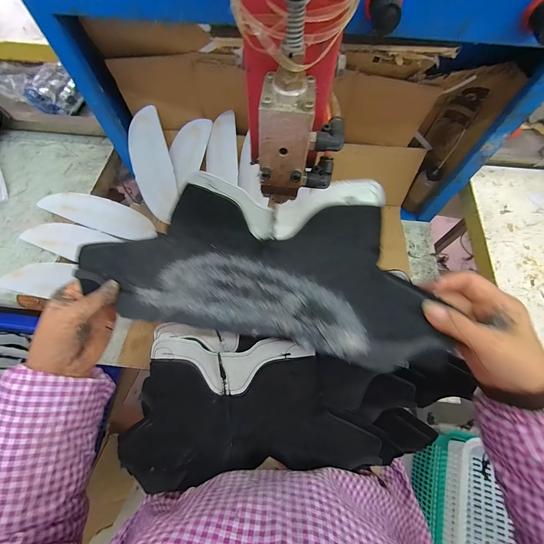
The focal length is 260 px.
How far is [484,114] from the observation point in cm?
43.2

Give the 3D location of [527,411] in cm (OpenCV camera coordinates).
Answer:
(21.9, 11.9, 22.7)

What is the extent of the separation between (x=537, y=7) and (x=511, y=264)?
36.6 centimetres

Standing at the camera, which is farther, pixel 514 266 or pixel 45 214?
pixel 45 214

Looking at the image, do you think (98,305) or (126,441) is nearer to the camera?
(98,305)

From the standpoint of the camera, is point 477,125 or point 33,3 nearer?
point 33,3

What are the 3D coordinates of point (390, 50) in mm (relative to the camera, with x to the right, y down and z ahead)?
(140, -261, 312)

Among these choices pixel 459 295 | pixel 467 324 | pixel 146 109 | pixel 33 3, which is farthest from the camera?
pixel 146 109

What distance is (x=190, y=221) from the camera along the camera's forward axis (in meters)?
0.321

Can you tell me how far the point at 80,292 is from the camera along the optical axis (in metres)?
0.291

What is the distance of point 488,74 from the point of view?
40.1 centimetres

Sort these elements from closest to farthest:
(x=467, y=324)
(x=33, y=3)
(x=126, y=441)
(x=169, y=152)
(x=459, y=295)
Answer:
(x=467, y=324) → (x=459, y=295) → (x=33, y=3) → (x=126, y=441) → (x=169, y=152)

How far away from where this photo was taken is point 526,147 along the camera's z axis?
595 millimetres

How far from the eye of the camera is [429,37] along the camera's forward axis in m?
0.305

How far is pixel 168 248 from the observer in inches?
12.05

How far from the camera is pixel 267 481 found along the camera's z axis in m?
0.279

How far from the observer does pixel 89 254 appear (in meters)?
0.295

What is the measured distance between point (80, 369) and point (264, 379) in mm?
212

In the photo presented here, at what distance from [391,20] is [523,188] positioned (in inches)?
19.20

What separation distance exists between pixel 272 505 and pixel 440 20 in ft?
1.717

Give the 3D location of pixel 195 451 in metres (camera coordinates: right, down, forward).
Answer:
(-0.106, 0.249, 0.365)

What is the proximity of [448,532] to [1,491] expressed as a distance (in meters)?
0.946

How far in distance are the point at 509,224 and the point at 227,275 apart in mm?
557
